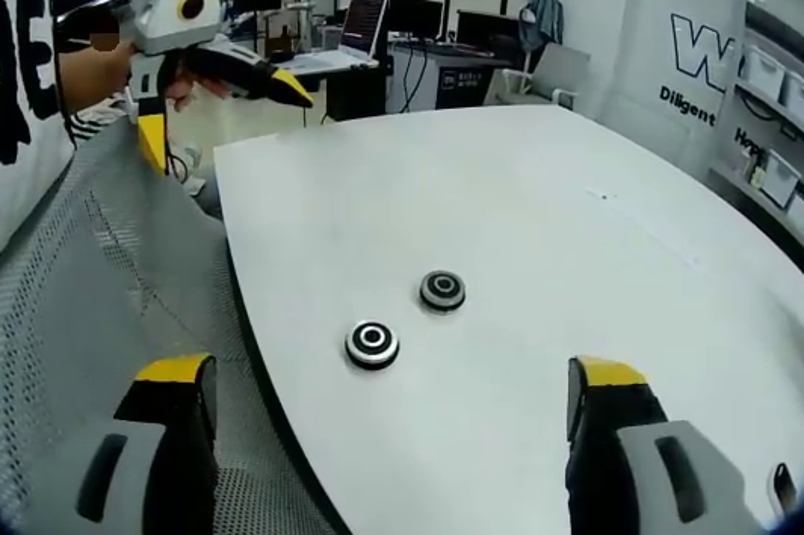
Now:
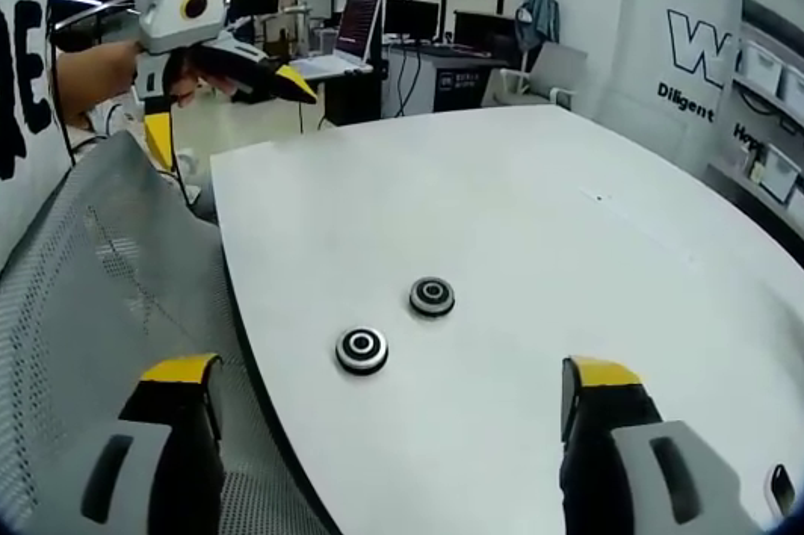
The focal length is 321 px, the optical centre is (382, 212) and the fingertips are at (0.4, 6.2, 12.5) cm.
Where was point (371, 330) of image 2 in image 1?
[382, 323]
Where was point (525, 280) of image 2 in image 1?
[532, 276]
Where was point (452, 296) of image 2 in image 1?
[463, 291]
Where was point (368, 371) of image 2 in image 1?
[379, 365]
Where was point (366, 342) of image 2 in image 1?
[377, 336]
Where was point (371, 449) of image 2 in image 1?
[380, 446]
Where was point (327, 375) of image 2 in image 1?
[335, 369]
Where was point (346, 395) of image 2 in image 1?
[355, 390]
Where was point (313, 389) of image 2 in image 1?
[321, 383]
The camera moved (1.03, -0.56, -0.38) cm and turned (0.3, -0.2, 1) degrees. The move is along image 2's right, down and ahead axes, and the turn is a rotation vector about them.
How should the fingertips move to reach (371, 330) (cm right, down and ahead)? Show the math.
In image 1: (382, 323)
Lens distortion: too large to triangulate
Estimated depth ~ 25.1 cm
Right of the camera ~ -1.0 cm
Down from the camera ~ 9.6 cm
From the fingertips = (right, down, depth) - fingertips = (-1.0, 9.6, 25.1) - (0.4, 6.2, 12.5) = (-1.4, 3.4, 12.6) cm
Between the fingers? no
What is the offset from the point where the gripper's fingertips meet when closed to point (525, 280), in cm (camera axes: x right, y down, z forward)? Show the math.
In image 1: (532, 276)
Lens distortion: too large to triangulate
Estimated depth ~ 32.5 cm
Right of the camera ~ 15.7 cm
Down from the camera ~ 7.5 cm
From the fingertips = (right, down, depth) - fingertips = (15.7, 7.5, 32.5) - (0.4, 6.2, 12.5) = (15.3, 1.3, 20.0) cm
Between the fingers? no
